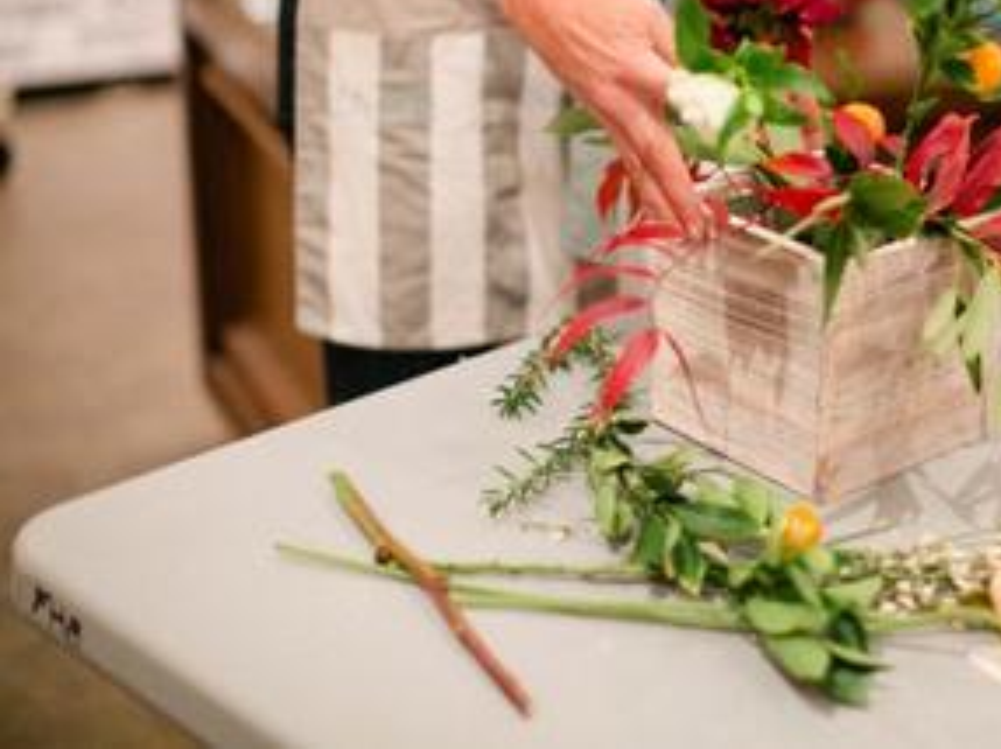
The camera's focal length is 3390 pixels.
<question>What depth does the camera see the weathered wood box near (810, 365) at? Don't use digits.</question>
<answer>five feet</answer>
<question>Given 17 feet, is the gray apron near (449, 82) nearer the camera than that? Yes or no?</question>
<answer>yes</answer>
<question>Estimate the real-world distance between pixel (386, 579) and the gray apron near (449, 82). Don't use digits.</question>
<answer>two feet</answer>
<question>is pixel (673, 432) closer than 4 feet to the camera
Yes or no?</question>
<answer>no</answer>
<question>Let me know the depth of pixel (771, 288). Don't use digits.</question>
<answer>five feet</answer>
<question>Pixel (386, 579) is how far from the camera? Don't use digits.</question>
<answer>five feet</answer>
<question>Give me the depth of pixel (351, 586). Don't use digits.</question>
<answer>five feet</answer>
